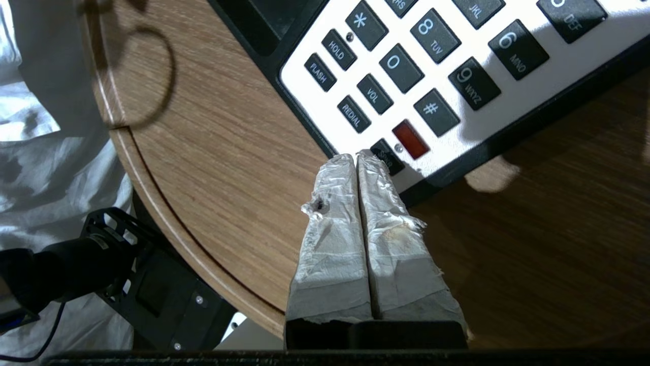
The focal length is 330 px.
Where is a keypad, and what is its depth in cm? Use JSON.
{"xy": [398, 65], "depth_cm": 11.6}
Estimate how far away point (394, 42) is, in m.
0.114
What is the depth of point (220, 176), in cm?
22.4
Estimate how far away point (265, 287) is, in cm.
23.2
